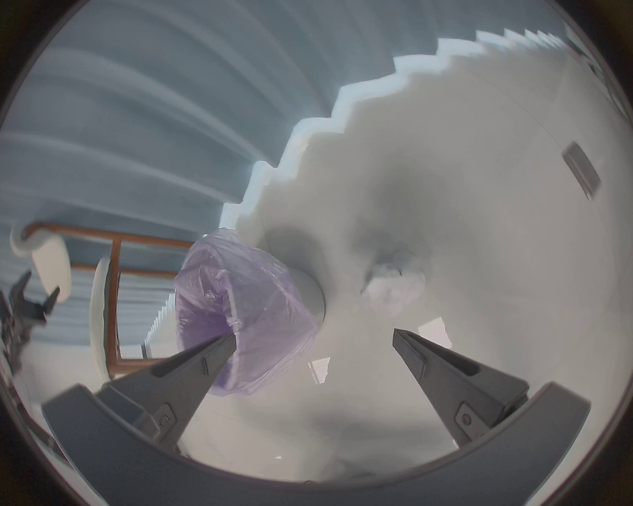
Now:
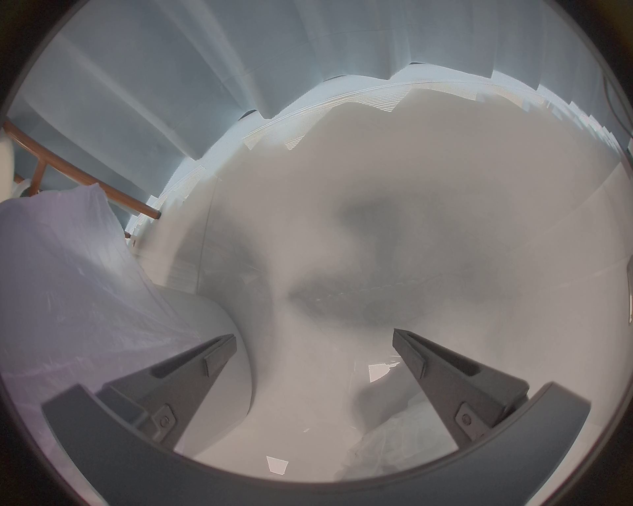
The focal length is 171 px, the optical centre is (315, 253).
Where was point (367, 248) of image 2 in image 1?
[350, 216]
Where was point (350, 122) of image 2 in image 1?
[322, 153]
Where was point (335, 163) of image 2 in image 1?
[323, 182]
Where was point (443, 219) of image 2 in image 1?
[378, 190]
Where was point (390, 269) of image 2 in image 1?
[361, 220]
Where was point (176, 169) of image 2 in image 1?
[221, 213]
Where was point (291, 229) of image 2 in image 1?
[316, 221]
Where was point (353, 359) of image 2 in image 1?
[359, 260]
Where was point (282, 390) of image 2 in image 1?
[336, 289]
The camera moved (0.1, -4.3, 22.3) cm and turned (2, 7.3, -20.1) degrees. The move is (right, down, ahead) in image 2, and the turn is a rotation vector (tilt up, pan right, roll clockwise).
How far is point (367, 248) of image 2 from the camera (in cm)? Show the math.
Same point in image 1: (350, 216)
Lens distortion: small
With the camera's turn undone = (350, 216) rotated by (-2, -7.3, 20.1) degrees = (337, 233)
Parallax in x = 337 - 367 = -30 px
Pixels from centre = 337 - 315 = 22 px
Depth = (focal length * move right - pixels from centre * move ahead) / parallax = (171 * 0.1 - 22 * 22.3) / (-30) = (17.1 - 490.6) / (-30) = -473.5 / (-30) = 15.8 cm
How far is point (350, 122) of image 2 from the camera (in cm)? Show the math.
Same point in image 1: (322, 153)
Lens distortion: too large to triangulate
Depth: about 22.9 cm
